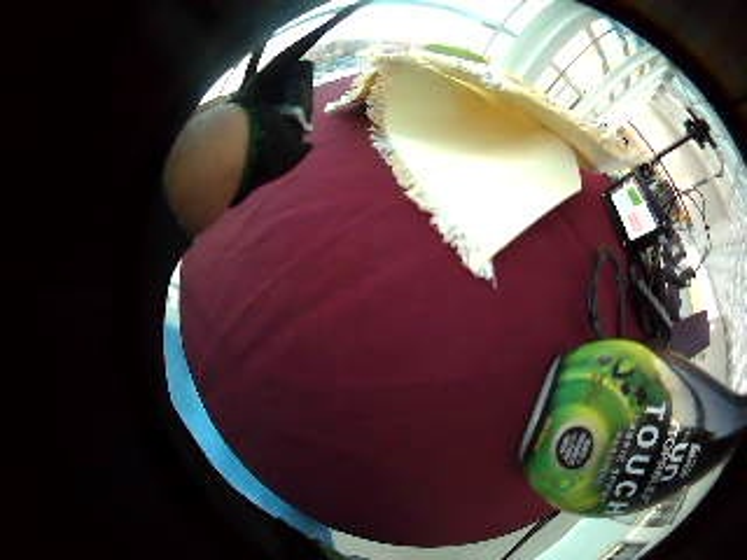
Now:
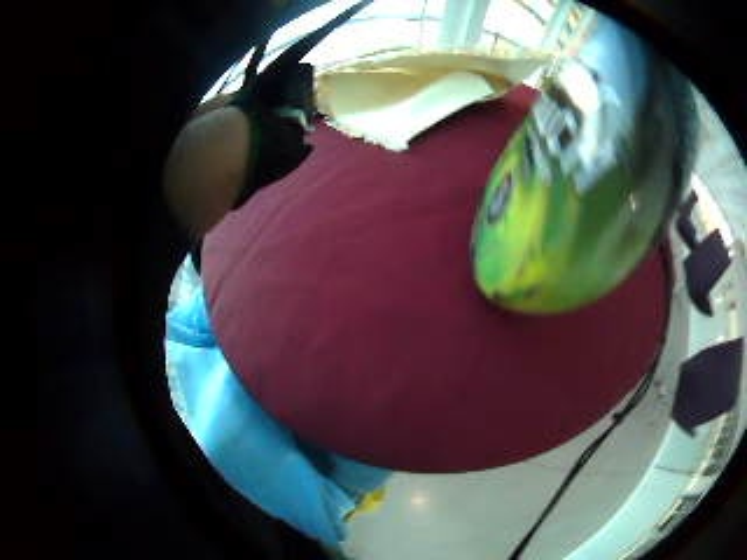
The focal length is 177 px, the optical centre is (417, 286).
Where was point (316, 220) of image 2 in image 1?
[351, 381]
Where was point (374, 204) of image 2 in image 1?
[435, 378]
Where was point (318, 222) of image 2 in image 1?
[355, 386]
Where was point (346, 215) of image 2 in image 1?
[396, 389]
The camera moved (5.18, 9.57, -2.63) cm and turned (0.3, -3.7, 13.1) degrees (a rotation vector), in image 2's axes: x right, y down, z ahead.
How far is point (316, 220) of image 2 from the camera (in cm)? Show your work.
Match in image 1: (351, 381)
Lens distortion: too large to triangulate
Estimated depth ≈ 10.3 cm
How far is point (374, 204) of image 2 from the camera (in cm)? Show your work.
Match in image 1: (435, 378)
Lens distortion: too large to triangulate
Estimated depth ≈ 10.6 cm
